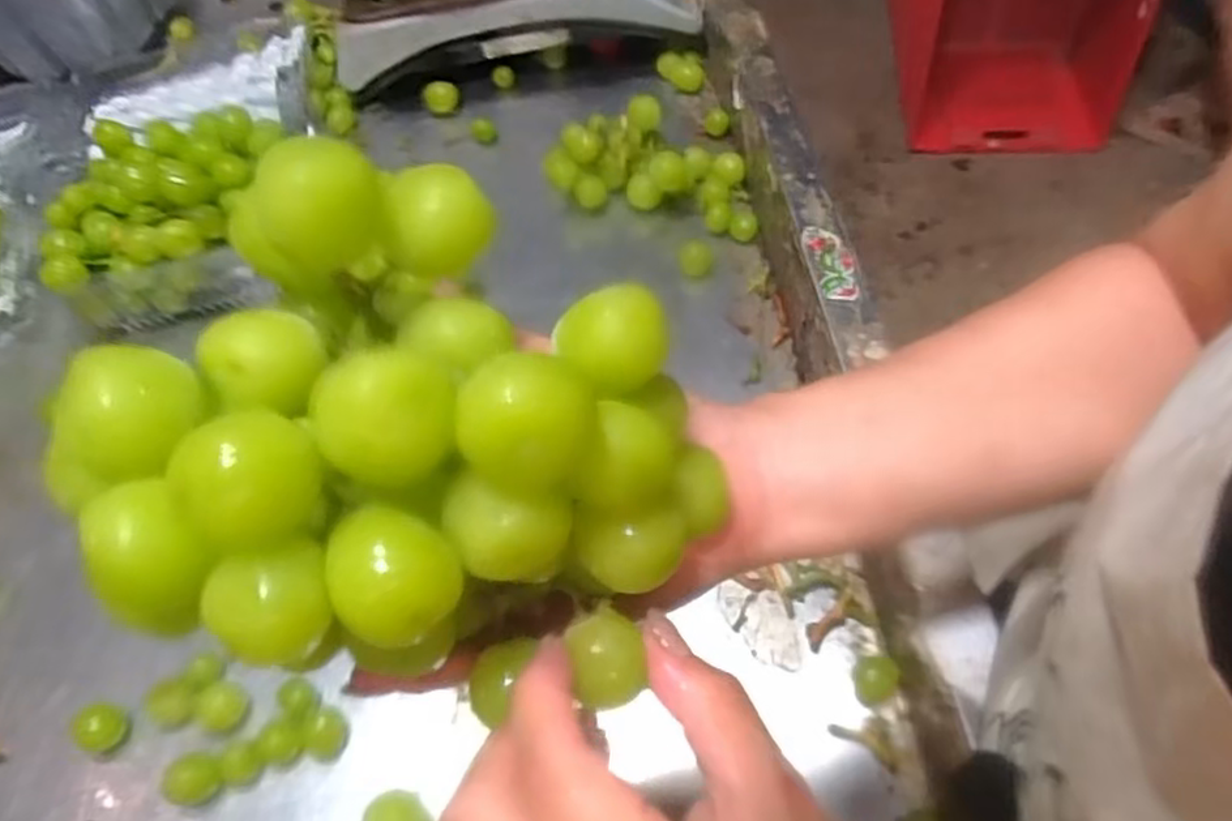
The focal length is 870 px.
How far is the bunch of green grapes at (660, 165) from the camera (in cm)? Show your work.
Edge pixels: (543, 161), (751, 201)
Physical size ≈ 17.1 cm
Apparent size = √((751 - 543)² + (201 - 161)²) = 212 px
Depth = focal length · physical size / apparent size = 870 · 17.1 / 212 = 70.2 cm
